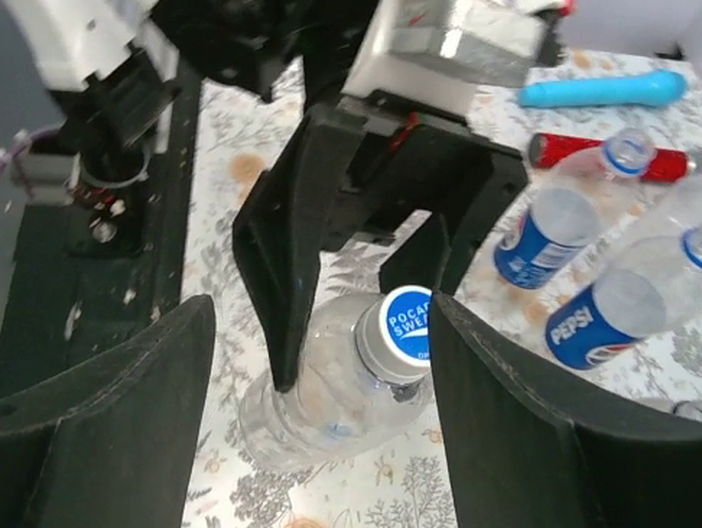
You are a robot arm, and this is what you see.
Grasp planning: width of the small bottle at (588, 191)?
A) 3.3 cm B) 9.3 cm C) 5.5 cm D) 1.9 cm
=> C) 5.5 cm
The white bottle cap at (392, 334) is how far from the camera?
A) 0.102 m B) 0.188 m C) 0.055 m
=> B) 0.188 m
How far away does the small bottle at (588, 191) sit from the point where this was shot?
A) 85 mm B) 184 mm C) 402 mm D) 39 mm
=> C) 402 mm
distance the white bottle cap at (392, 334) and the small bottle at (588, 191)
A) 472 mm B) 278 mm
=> B) 278 mm
